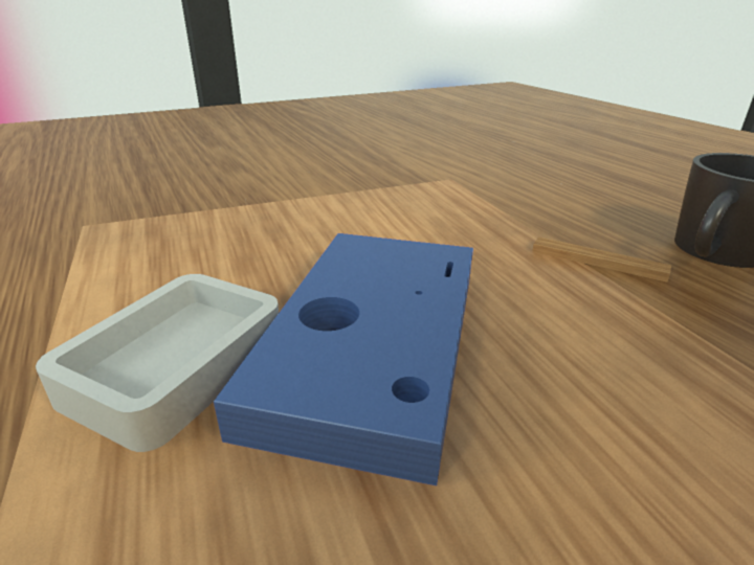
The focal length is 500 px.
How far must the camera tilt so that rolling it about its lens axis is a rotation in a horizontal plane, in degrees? 60
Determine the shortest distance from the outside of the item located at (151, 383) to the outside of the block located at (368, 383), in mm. 4
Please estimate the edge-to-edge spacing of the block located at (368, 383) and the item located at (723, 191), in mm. 154
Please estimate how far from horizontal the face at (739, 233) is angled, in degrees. 85
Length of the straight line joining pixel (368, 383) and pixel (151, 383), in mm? 111
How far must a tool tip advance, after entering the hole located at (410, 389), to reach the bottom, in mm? 10
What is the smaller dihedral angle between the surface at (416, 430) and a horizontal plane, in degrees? 0
